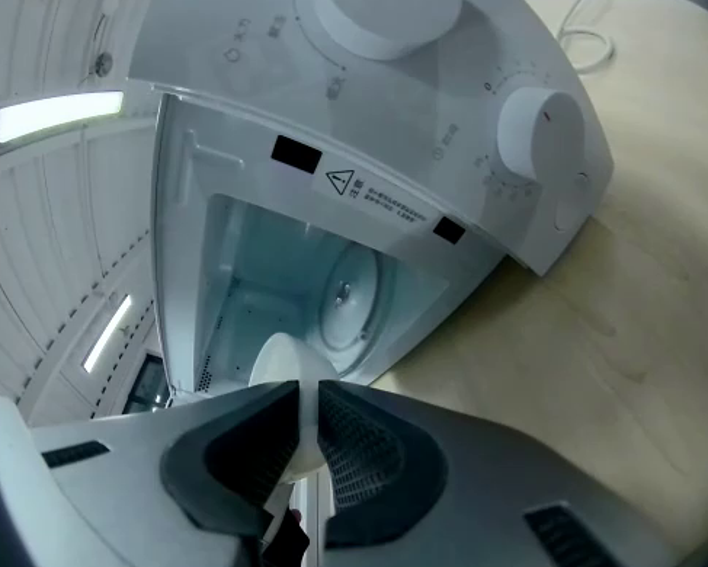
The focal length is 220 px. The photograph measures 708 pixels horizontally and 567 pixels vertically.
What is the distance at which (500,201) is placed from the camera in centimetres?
9.6

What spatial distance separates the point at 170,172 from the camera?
80 millimetres

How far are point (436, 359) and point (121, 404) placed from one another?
478.1 centimetres

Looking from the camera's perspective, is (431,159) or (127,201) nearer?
(431,159)

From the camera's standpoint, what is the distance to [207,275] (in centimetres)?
13.9

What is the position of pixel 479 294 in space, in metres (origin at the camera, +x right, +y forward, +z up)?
(0.118, 0.201, -0.011)

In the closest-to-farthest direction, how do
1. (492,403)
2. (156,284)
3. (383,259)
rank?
1. (156,284)
2. (492,403)
3. (383,259)

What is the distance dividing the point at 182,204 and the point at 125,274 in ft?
11.916

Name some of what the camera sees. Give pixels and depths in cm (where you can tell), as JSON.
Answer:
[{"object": "white bowl", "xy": [272, 359]}, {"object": "open microwave", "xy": [361, 79], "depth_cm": 5.5}]

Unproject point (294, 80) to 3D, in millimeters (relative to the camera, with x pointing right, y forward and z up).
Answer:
(-16, 52, 63)

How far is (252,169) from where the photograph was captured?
93 mm

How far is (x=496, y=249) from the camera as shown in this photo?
157 mm

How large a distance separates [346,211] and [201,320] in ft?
0.512

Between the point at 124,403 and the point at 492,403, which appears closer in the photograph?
the point at 492,403

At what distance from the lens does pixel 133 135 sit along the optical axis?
145.4cm

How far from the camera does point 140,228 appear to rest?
2395mm

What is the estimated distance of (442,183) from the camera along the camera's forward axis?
8.6 cm

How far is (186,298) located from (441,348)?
9.28 inches
